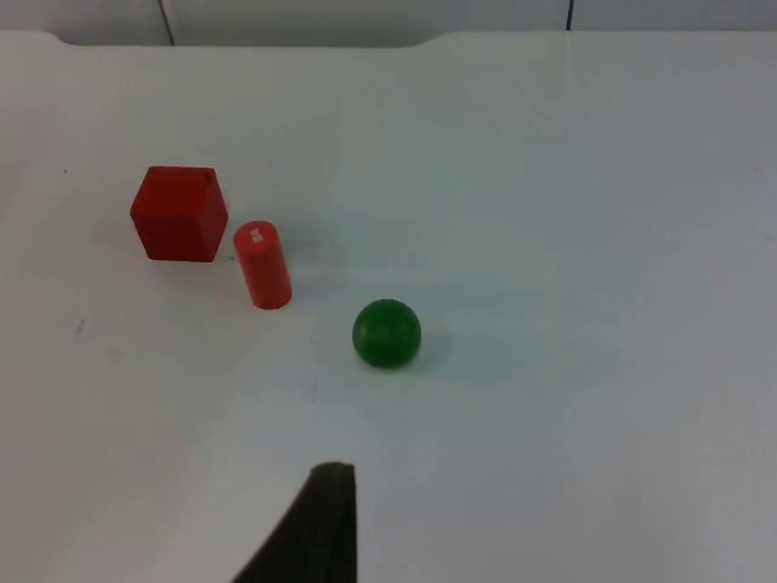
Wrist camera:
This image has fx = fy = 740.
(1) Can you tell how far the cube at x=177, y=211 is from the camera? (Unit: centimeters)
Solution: The z-distance from the camera to the cube at x=177, y=211 is 50.8 cm.
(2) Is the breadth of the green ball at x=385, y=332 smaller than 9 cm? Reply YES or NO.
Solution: YES.
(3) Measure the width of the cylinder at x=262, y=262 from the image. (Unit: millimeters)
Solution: To fit around the cylinder at x=262, y=262, the fingers should spread 28 mm.
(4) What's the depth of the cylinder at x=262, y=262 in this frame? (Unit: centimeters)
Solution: In this image, the depth of the cylinder at x=262, y=262 is roughly 47.8 cm.
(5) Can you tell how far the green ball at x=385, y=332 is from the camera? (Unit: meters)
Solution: The estimated depth of the green ball at x=385, y=332 from the camera is 0.454 m.
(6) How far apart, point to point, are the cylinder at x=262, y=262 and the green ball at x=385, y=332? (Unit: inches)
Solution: Measured point to point, the cylinder at x=262, y=262 and the green ball at x=385, y=332 are 3.7 in apart.
